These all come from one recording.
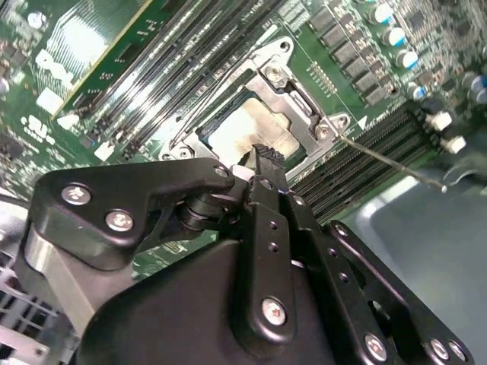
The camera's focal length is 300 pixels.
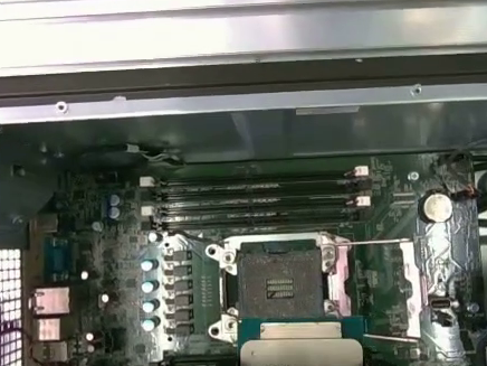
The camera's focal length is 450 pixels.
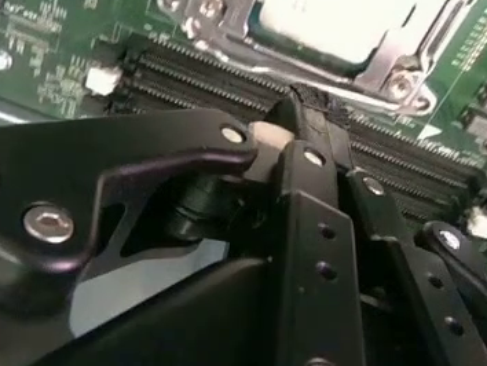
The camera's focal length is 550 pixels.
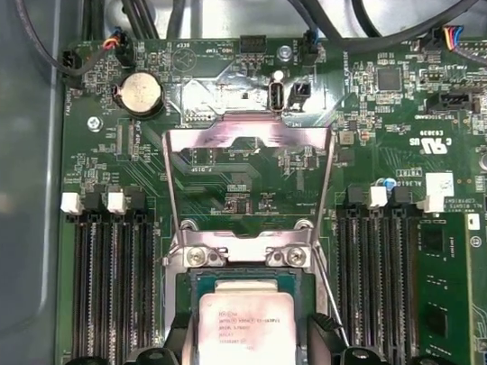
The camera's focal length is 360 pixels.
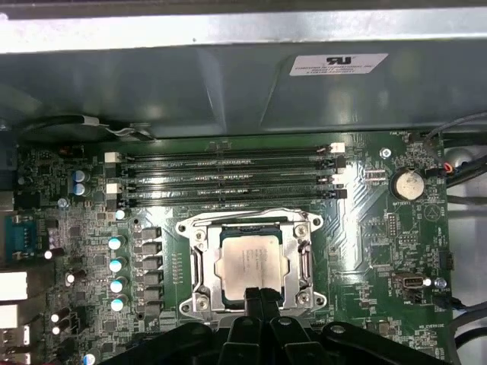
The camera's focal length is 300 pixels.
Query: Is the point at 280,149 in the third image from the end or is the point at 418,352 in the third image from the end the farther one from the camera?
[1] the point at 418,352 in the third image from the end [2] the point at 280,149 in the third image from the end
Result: [2] the point at 280,149 in the third image from the end
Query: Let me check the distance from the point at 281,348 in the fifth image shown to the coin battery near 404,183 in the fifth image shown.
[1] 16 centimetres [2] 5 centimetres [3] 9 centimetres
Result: [1] 16 centimetres
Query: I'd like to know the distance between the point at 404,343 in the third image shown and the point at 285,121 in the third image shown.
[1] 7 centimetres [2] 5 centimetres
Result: [1] 7 centimetres
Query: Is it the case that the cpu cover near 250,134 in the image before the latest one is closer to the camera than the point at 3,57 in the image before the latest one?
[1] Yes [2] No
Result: [2] No
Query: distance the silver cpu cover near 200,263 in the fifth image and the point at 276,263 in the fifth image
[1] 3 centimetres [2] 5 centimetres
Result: [2] 5 centimetres
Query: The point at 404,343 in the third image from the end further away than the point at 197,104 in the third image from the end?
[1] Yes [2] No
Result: [2] No
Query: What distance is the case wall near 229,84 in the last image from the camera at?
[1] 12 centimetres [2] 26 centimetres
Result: [1] 12 centimetres
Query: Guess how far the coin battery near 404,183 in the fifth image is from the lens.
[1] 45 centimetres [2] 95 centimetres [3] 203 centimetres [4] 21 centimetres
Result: [4] 21 centimetres
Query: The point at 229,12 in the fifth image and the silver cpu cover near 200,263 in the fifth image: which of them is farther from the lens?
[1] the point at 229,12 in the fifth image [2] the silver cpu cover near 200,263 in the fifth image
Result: [2] the silver cpu cover near 200,263 in the fifth image
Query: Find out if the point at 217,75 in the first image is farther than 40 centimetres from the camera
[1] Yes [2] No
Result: [2] No
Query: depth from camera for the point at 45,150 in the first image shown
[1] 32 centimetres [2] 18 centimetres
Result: [2] 18 centimetres
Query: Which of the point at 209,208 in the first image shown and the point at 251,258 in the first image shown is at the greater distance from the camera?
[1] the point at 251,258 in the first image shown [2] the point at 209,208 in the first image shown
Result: [2] the point at 209,208 in the first image shown
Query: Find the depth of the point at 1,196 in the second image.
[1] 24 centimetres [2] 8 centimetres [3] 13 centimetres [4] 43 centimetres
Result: [1] 24 centimetres
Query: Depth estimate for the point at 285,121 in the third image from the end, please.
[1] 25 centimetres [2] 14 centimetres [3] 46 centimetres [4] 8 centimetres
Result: [2] 14 centimetres
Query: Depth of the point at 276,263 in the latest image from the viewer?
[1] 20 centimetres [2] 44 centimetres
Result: [1] 20 centimetres
